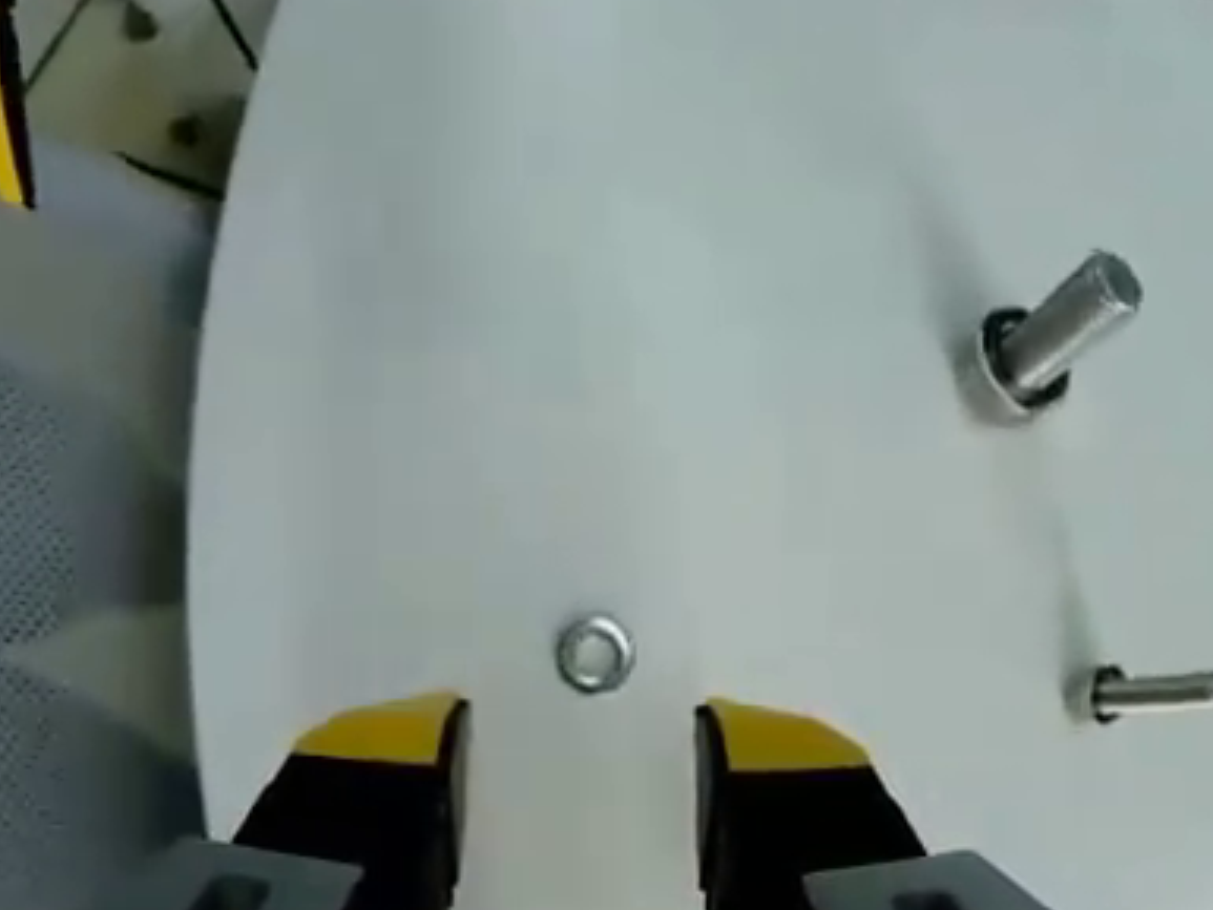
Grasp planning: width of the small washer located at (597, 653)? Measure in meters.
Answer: 0.020 meters.
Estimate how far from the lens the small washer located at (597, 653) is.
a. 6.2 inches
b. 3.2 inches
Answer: a
